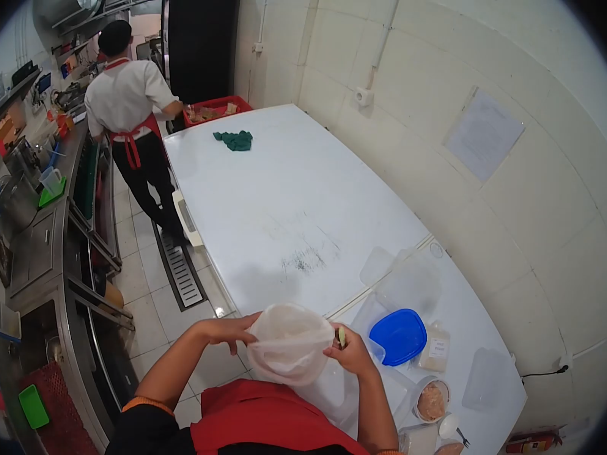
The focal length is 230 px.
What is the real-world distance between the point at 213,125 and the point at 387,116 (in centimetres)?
87.4

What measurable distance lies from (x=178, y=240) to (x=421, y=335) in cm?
172.5

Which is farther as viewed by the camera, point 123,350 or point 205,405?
point 123,350

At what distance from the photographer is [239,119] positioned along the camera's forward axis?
115.0 cm

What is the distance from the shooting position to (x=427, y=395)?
477mm

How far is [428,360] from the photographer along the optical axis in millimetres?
556

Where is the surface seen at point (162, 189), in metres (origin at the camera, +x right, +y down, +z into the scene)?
(-0.992, -0.277, 1.416)

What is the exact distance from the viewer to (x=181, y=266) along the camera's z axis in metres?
1.57

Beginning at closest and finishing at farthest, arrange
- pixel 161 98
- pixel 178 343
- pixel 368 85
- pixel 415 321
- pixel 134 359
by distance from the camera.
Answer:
pixel 178 343 < pixel 415 321 < pixel 161 98 < pixel 368 85 < pixel 134 359

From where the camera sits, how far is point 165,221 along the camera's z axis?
5.402ft

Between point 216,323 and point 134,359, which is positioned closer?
point 216,323

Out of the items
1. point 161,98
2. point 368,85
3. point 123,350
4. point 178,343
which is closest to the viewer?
point 178,343

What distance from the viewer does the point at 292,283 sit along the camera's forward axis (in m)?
0.69

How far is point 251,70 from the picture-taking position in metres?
1.71

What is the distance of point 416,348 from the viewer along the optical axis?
589mm

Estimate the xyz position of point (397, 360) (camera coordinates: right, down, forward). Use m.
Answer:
(0.298, 0.407, 0.593)

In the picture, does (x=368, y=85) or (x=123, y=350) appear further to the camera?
(x=123, y=350)

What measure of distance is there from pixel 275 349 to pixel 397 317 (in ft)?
1.24

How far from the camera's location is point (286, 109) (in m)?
1.33

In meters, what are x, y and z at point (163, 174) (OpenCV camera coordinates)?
(-0.954, -0.377, 1.358)

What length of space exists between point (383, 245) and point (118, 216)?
225.3 centimetres

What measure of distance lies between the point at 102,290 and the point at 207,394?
3.820ft

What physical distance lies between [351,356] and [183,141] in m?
1.14
